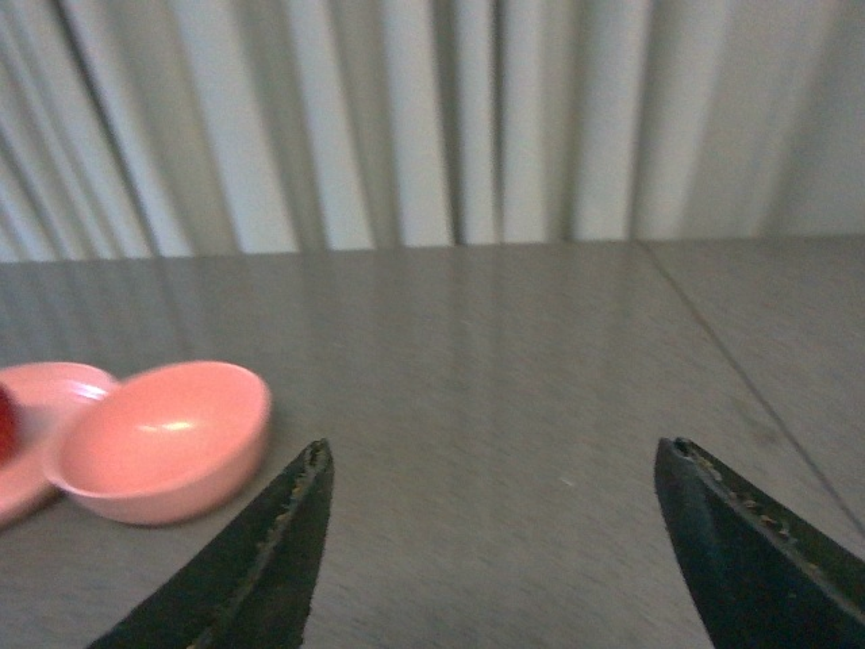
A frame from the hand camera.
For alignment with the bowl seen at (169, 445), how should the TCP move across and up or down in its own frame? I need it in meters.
Left: 0.213 meters, down: 0.214 meters.
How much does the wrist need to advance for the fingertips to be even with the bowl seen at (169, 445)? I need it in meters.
About 0.237 meters.
